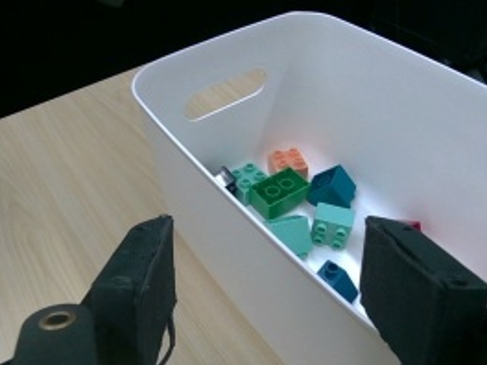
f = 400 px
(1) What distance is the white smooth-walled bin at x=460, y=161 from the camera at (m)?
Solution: The white smooth-walled bin at x=460, y=161 lies at roughly 0.285 metres from the camera.
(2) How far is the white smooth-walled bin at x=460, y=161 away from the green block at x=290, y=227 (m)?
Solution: As the crow flies, the white smooth-walled bin at x=460, y=161 to the green block at x=290, y=227 is 0.132 metres.
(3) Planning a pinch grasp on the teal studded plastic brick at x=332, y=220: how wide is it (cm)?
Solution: A grasp on the teal studded plastic brick at x=332, y=220 requires a jaw opening of about 2.8 centimetres.
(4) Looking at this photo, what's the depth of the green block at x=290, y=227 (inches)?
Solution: The distance from the camera to the green block at x=290, y=227 is 12.9 inches.
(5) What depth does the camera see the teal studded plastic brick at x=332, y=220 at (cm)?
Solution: The teal studded plastic brick at x=332, y=220 appears at a camera distance of 32.8 centimetres.
